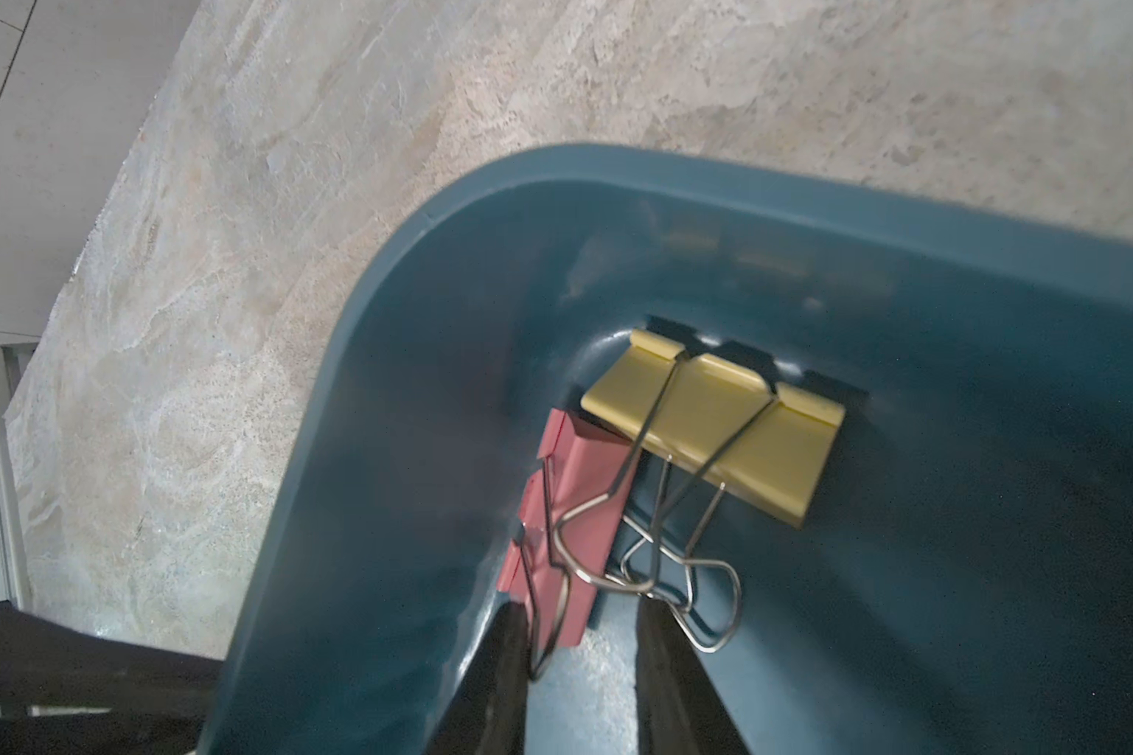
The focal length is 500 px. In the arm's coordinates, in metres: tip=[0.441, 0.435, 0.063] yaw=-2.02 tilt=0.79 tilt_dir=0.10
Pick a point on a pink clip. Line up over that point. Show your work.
Pink clip: at (573, 506)
Where the gripper would land: (644, 582)
Error right in the image ≈ -0.012 m
Error up in the image ≈ 0.018 m
Image right, in the arm's axes = (cos(yaw), sin(yaw)) = (cos(-2.02), sin(-2.02)) = (-0.434, -0.901)
Image up, in the arm's axes = (-sin(yaw), cos(yaw)) = (0.901, -0.434)
Move = error right × image right + error up × image up = -0.012 × (-0.434, -0.901) + 0.018 × (0.901, -0.434) = (0.021, 0.003) m
New position = tip + move = (0.441, 0.435) + (0.021, 0.003) = (0.462, 0.438) m
Distance to move = √(0.021² + 0.003²) = 0.021 m
Lined up before the move (within 0.02 m)? 0.021 ≥ 0.02, so no
